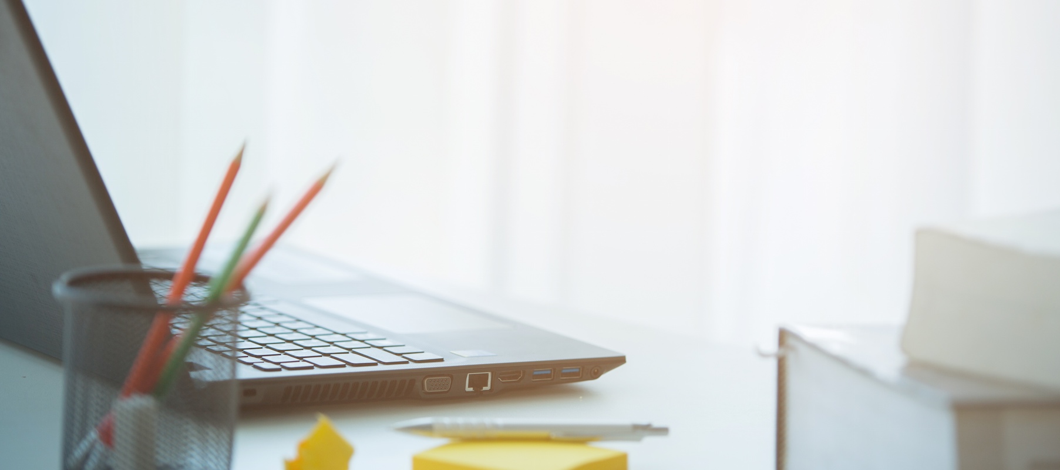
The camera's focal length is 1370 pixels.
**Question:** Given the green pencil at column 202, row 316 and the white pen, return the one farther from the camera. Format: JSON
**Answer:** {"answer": "white pen"}

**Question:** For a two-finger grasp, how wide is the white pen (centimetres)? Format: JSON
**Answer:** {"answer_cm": 0.9}

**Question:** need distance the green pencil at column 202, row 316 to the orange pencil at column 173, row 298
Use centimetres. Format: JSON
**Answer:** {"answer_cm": 3.4}

